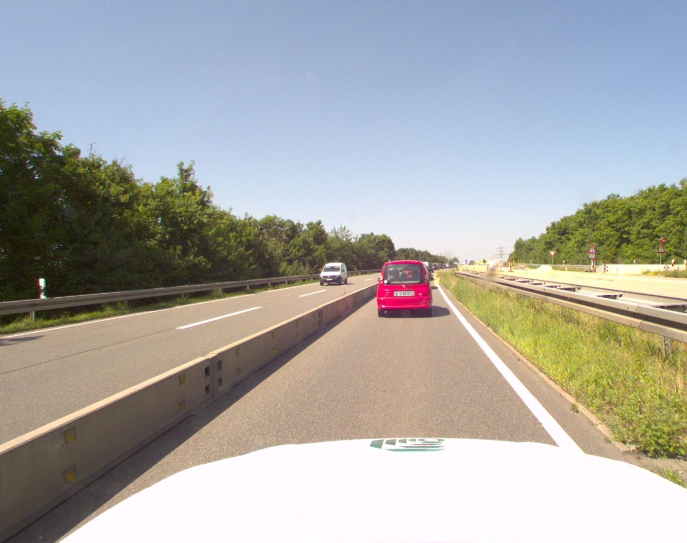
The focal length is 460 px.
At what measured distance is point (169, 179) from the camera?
26.6 meters

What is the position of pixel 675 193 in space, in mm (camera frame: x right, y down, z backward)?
(38680, -8919, -48677)

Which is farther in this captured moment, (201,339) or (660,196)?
(660,196)

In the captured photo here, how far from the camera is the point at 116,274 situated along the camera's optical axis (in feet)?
64.3

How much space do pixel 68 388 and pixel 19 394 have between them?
50 centimetres

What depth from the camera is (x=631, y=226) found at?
61.1 metres

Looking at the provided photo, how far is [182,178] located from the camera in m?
31.1

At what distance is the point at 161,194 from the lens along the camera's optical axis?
84.1 ft

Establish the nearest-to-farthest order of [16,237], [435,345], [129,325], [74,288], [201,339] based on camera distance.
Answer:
[435,345] → [201,339] → [129,325] → [16,237] → [74,288]

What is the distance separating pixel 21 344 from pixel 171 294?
10112 mm

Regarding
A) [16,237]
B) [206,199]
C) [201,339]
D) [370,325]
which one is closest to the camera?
[201,339]

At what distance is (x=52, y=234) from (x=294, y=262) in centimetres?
3066

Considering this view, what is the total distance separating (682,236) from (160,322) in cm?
4719

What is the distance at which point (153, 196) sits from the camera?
25.9 metres

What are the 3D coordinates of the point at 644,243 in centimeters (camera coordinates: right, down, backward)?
(3386, -311, -4765)

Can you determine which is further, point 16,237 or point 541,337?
point 16,237

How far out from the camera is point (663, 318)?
4.65 m

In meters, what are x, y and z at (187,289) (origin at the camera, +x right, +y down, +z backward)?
(-6.92, 0.79, -22.11)

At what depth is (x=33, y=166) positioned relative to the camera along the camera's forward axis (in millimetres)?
20792

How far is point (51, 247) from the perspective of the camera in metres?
18.1

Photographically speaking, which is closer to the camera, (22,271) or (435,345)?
(435,345)

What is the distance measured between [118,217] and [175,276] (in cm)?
389

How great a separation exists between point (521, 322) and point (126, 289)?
57.0ft
